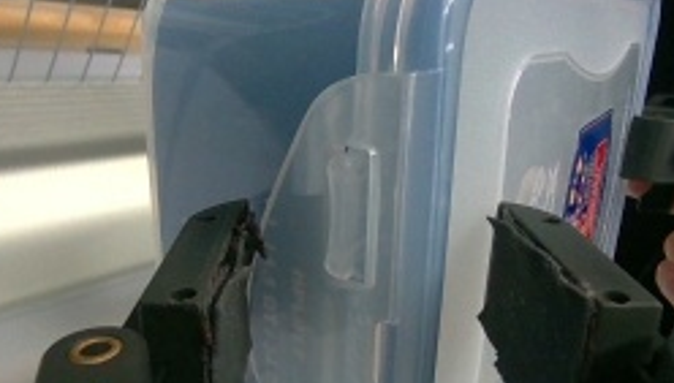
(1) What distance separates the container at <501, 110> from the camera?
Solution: Around 0.123 metres
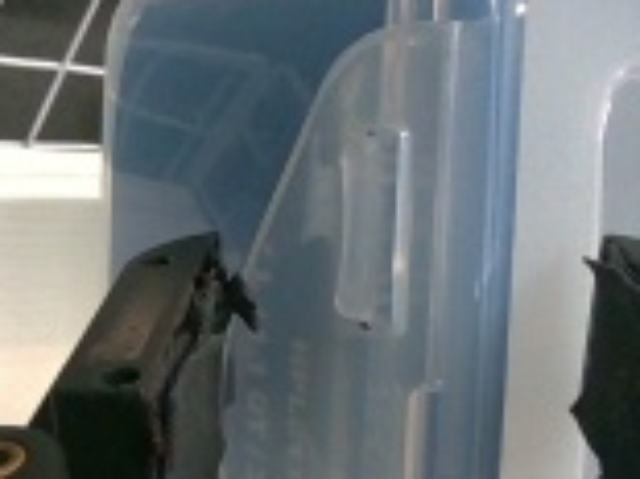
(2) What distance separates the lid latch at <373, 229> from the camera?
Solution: Around 0.115 metres
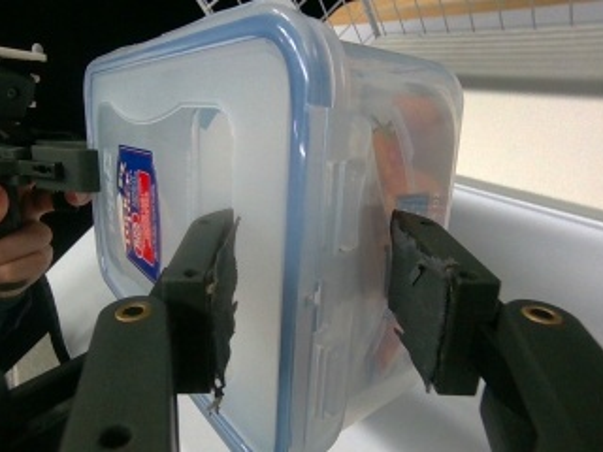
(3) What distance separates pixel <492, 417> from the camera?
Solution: Around 0.072 metres
